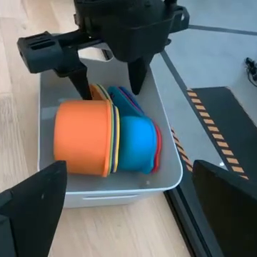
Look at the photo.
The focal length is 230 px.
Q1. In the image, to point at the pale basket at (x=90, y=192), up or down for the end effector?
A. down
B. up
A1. A

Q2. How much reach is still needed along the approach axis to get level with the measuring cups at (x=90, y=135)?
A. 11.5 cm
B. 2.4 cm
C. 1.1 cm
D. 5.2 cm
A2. A

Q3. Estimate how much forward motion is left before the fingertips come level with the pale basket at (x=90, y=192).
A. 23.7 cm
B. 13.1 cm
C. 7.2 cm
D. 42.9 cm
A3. C

